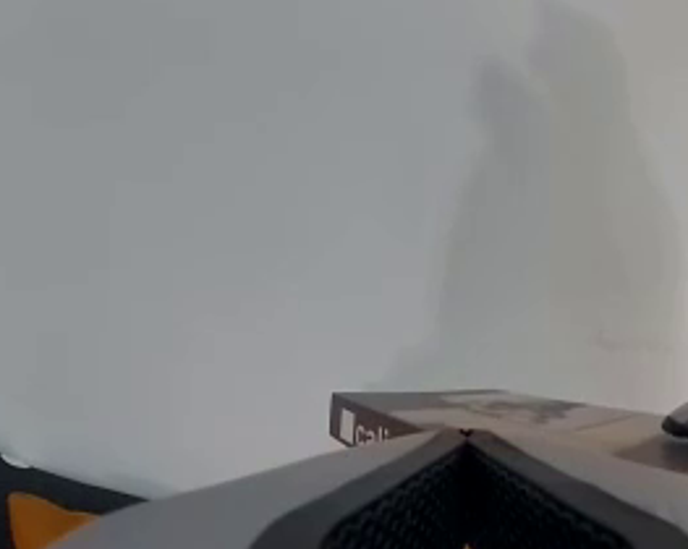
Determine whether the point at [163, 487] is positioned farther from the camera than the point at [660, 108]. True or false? False.
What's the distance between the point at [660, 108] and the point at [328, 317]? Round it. Approx. 73 centimeters.
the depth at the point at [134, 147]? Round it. Approx. 46 centimeters.
